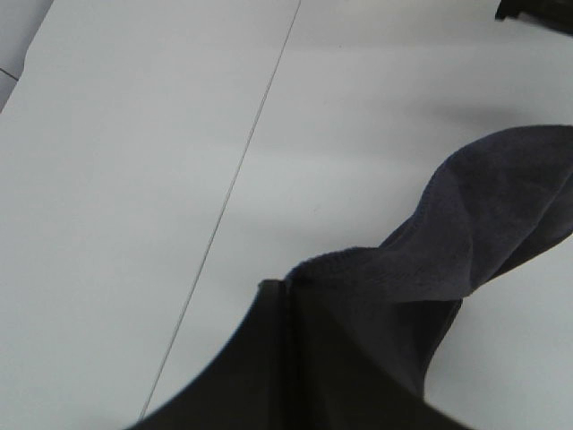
Report the depth value at the spot at (295, 333).
(A) 212 mm (B) 97 mm (C) 143 mm (D) 65 mm
-> (B)
For the log: distance between the spot at (546, 285) and the spot at (95, 370)?
(A) 523 mm (B) 810 mm
-> (A)
Camera-to-spot at (207, 287) range?
(A) 546 mm (B) 331 mm (C) 200 mm (D) 901 mm
-> (A)
Compute the depth of the spot at (95, 370) in camera coordinates.
(A) 565 mm (B) 297 mm (C) 1077 mm
-> (A)
